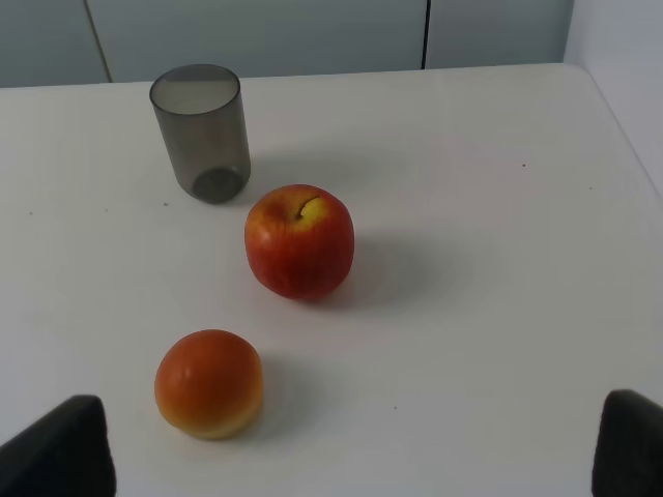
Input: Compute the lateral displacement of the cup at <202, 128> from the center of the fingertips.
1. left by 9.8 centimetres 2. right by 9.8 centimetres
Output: 1. left by 9.8 centimetres
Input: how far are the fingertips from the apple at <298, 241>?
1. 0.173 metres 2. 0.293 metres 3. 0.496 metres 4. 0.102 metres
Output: 2. 0.293 metres
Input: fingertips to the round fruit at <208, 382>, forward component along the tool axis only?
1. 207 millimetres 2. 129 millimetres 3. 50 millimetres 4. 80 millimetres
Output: 1. 207 millimetres
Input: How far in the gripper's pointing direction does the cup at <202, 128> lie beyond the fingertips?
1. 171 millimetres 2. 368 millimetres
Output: 2. 368 millimetres
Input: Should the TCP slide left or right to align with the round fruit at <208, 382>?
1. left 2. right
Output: 1. left
